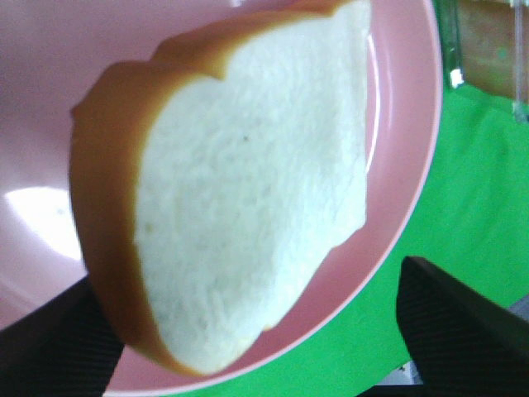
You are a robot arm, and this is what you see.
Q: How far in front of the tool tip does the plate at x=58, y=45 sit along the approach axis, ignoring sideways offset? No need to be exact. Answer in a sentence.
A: The plate is 0.04m ahead.
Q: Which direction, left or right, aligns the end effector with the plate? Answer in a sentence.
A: That's left.
